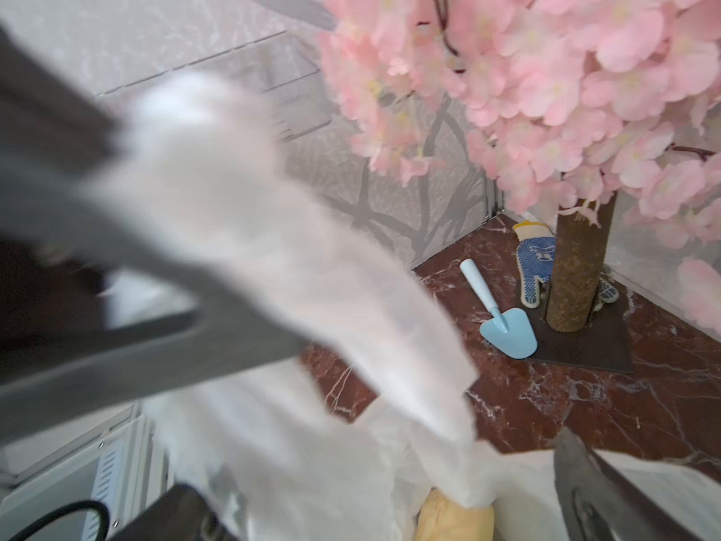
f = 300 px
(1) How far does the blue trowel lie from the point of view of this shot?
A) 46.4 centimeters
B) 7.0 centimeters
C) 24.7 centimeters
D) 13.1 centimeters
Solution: A)
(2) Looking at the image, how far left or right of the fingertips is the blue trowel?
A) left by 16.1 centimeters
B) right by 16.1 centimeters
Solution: B)
